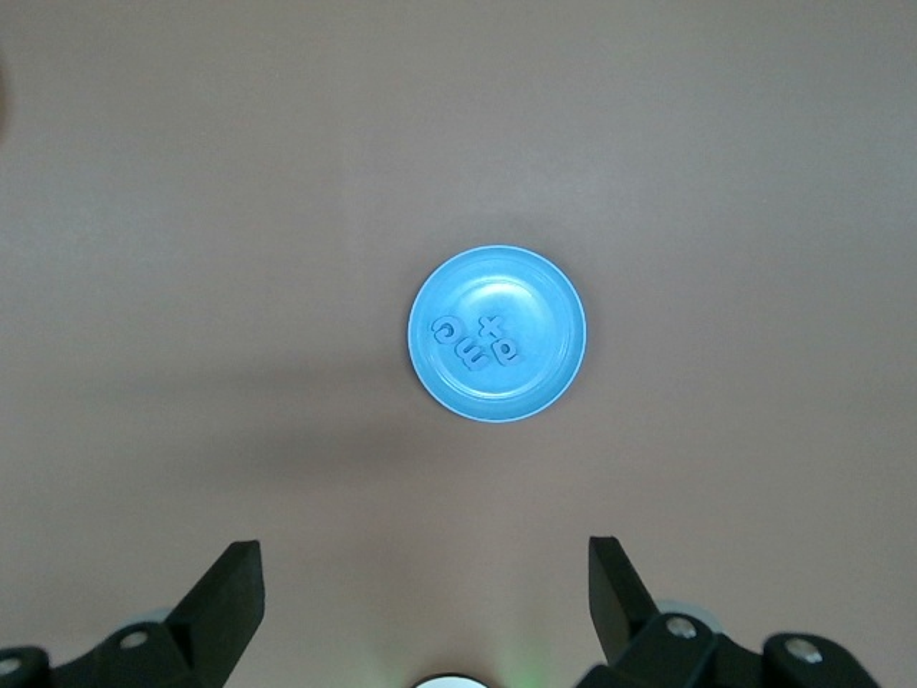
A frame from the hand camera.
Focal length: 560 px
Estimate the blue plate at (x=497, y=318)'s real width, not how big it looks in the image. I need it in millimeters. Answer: 196
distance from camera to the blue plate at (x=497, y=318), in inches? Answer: 24.8
